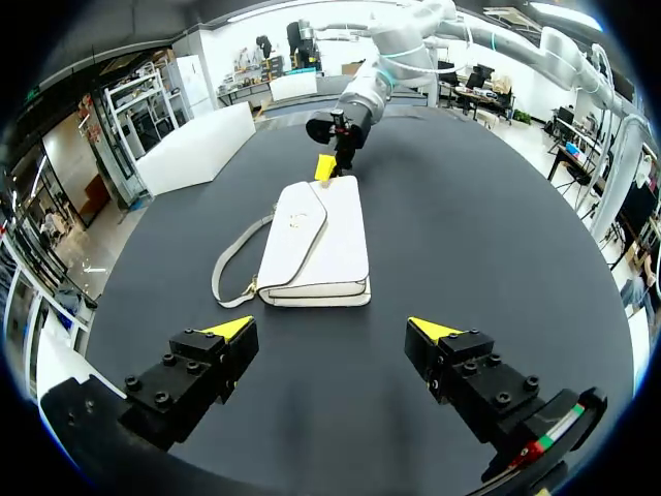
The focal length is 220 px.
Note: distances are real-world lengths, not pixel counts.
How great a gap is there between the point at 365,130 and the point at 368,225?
0.184 metres

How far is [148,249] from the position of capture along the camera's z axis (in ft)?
1.298

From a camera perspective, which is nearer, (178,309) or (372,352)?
(372,352)

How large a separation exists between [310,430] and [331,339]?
0.114 metres

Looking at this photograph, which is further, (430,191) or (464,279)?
(430,191)

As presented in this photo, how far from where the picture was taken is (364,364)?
21.9 centimetres

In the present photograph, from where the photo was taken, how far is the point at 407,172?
0.456 metres

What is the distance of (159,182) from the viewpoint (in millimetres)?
532

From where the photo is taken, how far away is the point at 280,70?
359.1cm

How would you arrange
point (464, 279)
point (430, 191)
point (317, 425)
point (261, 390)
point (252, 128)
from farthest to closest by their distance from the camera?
point (252, 128) > point (430, 191) > point (464, 279) > point (261, 390) > point (317, 425)

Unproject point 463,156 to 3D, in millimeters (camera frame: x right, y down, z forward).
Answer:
(377, -254, 500)

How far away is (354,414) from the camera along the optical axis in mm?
181

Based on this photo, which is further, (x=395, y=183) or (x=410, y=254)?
(x=395, y=183)

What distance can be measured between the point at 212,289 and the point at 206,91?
506.7 centimetres

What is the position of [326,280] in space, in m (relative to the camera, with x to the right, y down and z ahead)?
(-0.003, 0.037, 0.231)

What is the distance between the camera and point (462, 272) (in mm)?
276

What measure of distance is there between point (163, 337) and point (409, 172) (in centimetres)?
58.2

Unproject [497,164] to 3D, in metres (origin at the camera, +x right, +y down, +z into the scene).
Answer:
(0.490, -0.238, 0.469)

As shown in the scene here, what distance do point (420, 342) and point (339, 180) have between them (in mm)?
308

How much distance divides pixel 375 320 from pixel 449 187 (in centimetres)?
33.4

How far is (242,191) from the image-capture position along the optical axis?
481 mm

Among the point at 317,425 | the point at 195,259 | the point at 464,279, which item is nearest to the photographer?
the point at 317,425

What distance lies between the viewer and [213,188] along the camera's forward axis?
1.700ft
